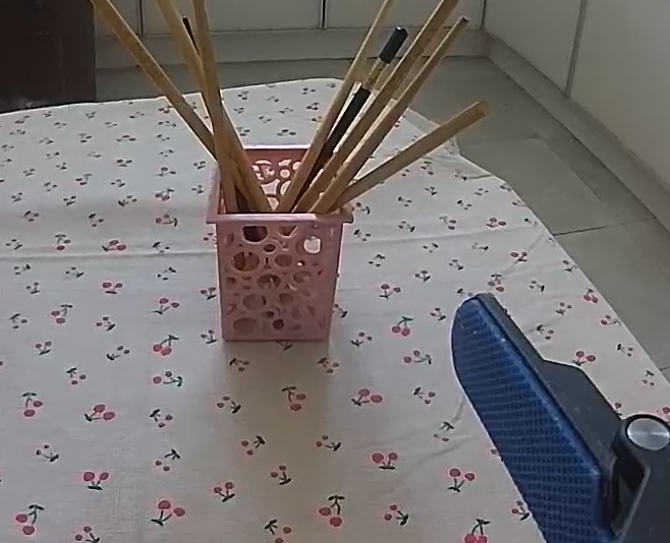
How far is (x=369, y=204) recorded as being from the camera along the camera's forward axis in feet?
1.672

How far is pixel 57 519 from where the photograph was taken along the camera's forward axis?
0.279m

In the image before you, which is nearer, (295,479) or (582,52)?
(295,479)

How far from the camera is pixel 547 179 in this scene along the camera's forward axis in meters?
1.071

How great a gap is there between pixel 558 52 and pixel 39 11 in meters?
0.972

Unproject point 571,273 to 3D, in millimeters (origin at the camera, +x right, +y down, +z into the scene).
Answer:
(184, 9, 467)

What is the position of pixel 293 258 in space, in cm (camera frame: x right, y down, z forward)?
(-2.3, -0.7, 34.8)

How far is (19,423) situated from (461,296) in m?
0.296

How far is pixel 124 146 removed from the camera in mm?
539

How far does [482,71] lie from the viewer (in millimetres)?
1416

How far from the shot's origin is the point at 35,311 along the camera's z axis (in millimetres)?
384

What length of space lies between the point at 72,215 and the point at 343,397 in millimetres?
256

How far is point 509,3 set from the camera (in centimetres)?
127.6

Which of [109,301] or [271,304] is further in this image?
[109,301]

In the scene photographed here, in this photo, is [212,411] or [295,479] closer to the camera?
[295,479]

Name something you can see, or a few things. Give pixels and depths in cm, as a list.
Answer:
- dark bin (31, 26): 89.4 cm
- pink perforated holder (281, 276): 35.6 cm
- cherry-print cloth (100, 484): 29.8 cm

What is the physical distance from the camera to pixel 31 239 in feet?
1.438
